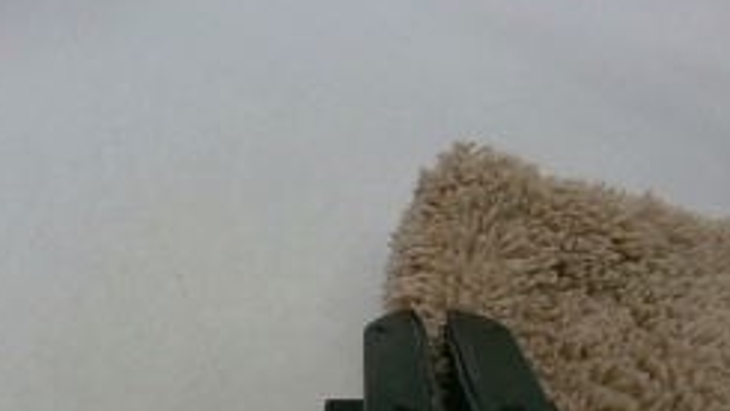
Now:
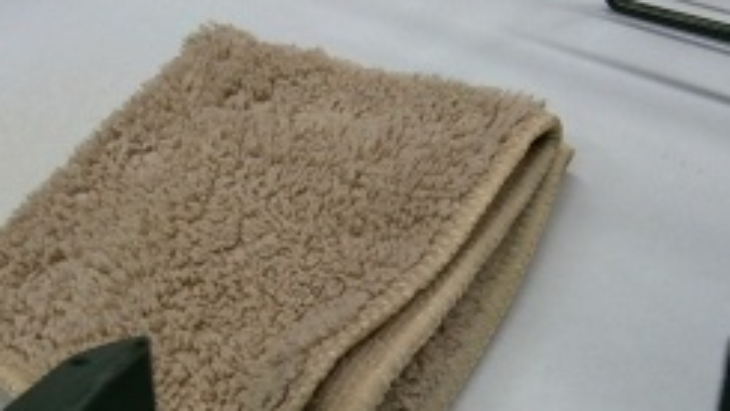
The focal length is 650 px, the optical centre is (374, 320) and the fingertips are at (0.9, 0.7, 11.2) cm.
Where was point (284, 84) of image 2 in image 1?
[637, 271]
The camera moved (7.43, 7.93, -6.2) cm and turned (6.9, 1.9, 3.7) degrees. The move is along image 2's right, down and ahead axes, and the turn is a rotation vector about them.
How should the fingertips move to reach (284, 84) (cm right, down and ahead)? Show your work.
Match in image 1: (637, 271)
Lens distortion: small
With the camera's turn undone = (637, 271) rotated by (-6.9, -1.9, -3.7) degrees = (610, 334)
Parallax in x = 610 - 284 = 326 px
Pixels from centre = 610 - 374 = 236 px
Depth = (focal length * move right - pixels from centre * move ahead) / parallax = (650 * 7.43 - 236 * (-6.2)) / 326 = (4829.5 - (-1463.2)) / 326 = 6292.7 / 326 = 19.3 cm
Right of the camera = (x - centre x) * depth / focal length = (284 - 374) * 19.3 / 650 = -2.7 cm
Down from the camera = (y - centre y) * depth / focal length = (84 - 320) * 19.3 / 650 = -7.0 cm
From the fingertips = (right, down, depth) - fingertips = (-2.7, -7.0, 19.3) - (0.9, 0.7, 11.2) = (-3.6, -7.7, 8.1) cm
Between the fingers? no
